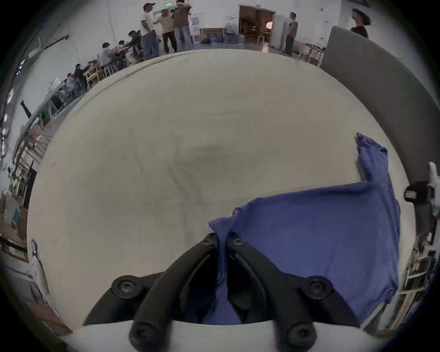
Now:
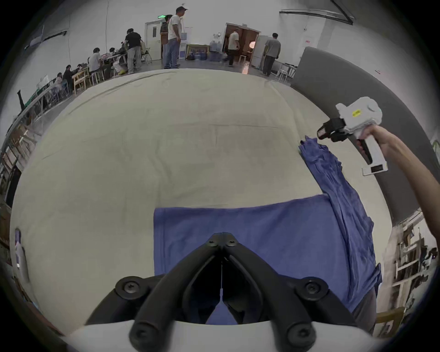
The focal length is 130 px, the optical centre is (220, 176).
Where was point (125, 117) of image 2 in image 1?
[137, 108]
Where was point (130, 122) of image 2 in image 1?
[142, 113]
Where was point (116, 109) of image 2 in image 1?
[127, 100]
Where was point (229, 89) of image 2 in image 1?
[257, 70]
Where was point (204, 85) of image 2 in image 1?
[227, 66]
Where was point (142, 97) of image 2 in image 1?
[156, 84]
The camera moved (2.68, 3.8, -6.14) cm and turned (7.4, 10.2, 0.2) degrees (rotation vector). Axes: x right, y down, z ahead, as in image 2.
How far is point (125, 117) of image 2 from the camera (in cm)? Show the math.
Same point in image 1: (137, 108)
Lens distortion: too large to triangulate
Depth by eye: about 31.3 cm
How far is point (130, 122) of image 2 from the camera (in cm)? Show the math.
Same point in image 1: (142, 113)
Lens distortion: too large to triangulate
Depth by eye: about 30.3 cm
